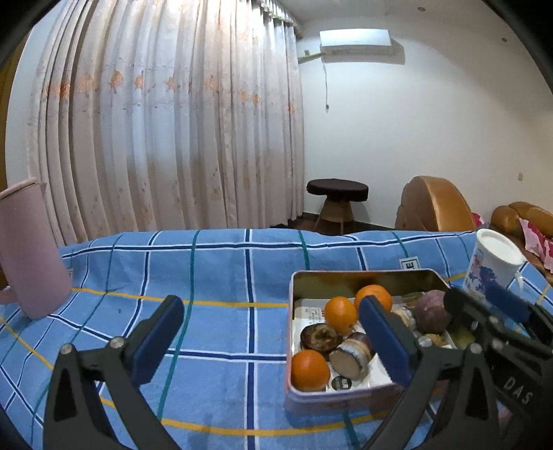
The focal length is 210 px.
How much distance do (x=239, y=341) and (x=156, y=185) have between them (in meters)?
1.074

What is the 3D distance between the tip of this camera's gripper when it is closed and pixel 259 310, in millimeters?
127

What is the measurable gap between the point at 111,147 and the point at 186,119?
47.7 cm

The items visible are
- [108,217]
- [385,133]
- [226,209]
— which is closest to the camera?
[108,217]

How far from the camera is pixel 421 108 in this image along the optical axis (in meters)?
1.496

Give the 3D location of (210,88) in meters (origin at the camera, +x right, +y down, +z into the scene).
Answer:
(-0.360, -0.890, 1.003)

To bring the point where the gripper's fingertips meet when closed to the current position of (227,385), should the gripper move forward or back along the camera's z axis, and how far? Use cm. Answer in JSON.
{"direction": "forward", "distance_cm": 2.0}

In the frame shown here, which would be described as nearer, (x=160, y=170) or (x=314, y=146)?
(x=160, y=170)

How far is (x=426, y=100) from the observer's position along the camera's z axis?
142.0cm

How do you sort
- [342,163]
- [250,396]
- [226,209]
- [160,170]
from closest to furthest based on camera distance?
1. [250,396]
2. [160,170]
3. [226,209]
4. [342,163]

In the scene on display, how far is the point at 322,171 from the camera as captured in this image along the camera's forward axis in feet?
7.672

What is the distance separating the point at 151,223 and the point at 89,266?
806 millimetres

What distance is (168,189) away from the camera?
105.1 cm

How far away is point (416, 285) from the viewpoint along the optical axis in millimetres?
236

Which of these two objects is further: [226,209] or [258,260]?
[226,209]

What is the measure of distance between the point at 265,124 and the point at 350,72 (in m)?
1.239

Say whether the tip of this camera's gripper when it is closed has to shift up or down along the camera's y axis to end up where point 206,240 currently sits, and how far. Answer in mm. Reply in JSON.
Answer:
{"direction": "up", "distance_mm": 30}

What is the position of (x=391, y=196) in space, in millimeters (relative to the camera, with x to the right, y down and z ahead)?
(1364, -456, 2064)

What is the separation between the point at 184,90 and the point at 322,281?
125.0 centimetres

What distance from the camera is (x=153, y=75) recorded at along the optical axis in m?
0.758

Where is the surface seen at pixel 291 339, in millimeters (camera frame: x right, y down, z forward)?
(17, 81, 153)

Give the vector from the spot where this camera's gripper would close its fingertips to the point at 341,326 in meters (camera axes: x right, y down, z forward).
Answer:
(0.073, 0.056, 0.061)

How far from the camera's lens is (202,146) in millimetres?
1149

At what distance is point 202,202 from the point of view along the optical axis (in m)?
1.291

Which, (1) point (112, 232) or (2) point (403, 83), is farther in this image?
(2) point (403, 83)

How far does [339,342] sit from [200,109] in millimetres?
1327

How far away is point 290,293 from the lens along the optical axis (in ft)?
0.678
